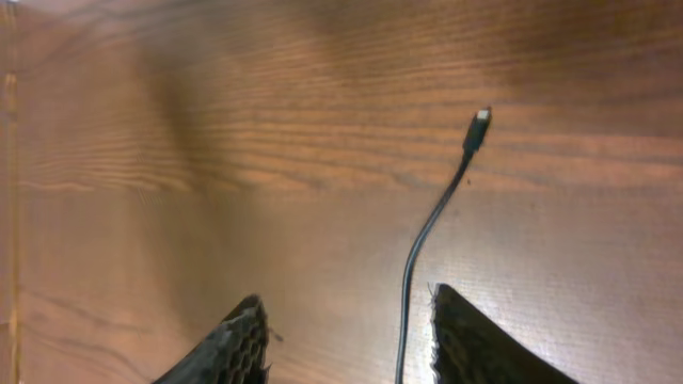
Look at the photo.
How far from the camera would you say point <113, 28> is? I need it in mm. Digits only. 468
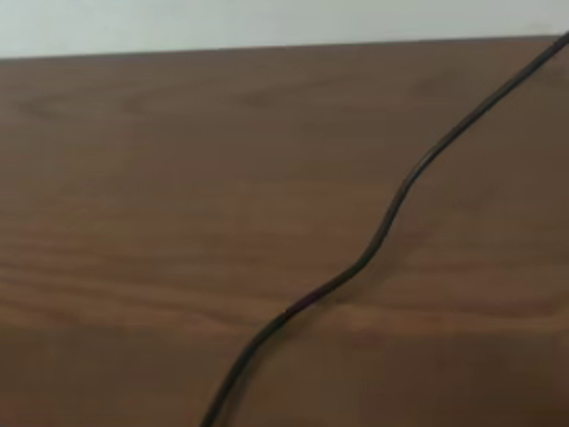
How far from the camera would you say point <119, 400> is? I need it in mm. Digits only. 312
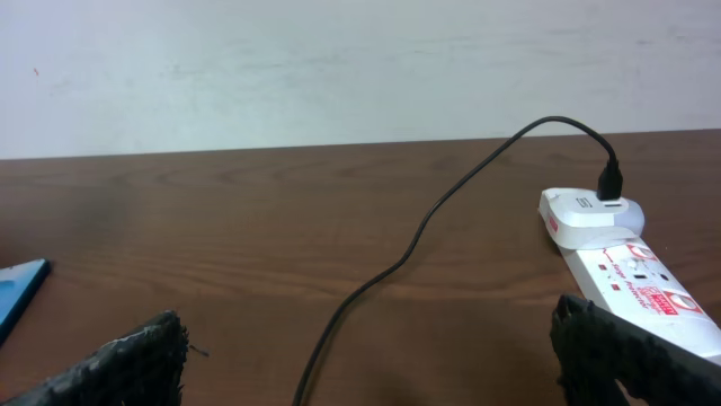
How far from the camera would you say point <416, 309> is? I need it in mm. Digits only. 311
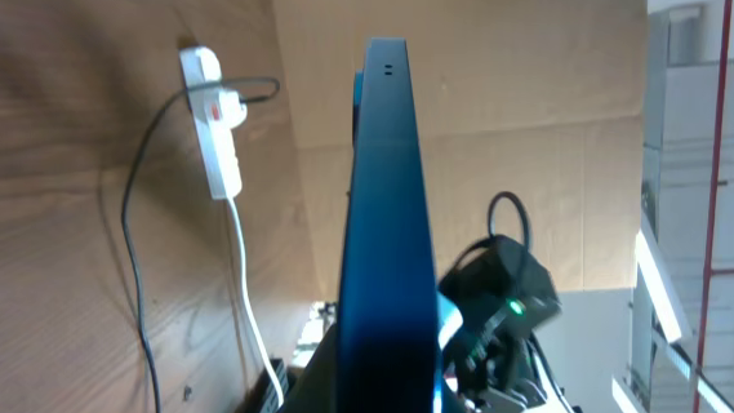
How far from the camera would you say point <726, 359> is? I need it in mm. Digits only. 2949
